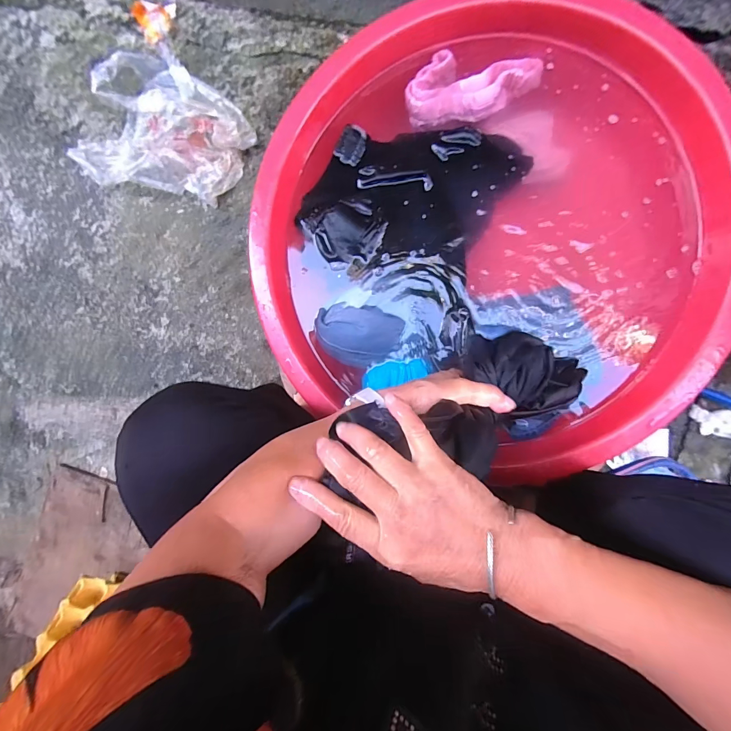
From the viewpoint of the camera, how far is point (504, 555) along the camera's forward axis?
0.774ft

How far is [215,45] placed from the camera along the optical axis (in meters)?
0.706

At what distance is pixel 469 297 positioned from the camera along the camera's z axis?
553 mm

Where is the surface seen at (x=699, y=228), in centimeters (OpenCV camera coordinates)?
(46.2, -19.0, 50.0)

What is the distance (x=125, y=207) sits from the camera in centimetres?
73.9

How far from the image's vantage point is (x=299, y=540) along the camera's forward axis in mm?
286

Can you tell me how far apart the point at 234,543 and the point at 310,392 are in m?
0.313

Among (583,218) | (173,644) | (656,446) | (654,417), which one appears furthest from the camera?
(656,446)

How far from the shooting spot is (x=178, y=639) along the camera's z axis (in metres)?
0.158

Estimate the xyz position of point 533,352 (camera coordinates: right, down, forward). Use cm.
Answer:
(18.7, -1.4, 40.0)

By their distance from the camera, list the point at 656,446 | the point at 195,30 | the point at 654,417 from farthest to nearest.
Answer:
the point at 195,30 → the point at 656,446 → the point at 654,417

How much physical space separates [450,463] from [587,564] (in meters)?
0.100

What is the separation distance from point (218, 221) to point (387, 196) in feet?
1.195

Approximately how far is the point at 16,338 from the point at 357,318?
0.762 m

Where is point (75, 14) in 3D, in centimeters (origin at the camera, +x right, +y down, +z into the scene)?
(-60.2, -72.6, 74.7)

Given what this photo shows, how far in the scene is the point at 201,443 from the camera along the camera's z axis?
0.361m

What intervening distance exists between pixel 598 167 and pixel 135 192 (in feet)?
2.747

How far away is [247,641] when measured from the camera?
6.90 inches

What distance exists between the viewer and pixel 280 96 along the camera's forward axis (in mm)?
694

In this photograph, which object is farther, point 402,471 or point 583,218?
point 583,218

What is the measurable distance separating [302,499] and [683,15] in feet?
3.472

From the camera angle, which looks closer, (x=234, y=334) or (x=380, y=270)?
(x=380, y=270)

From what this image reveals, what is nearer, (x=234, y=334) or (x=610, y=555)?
(x=610, y=555)
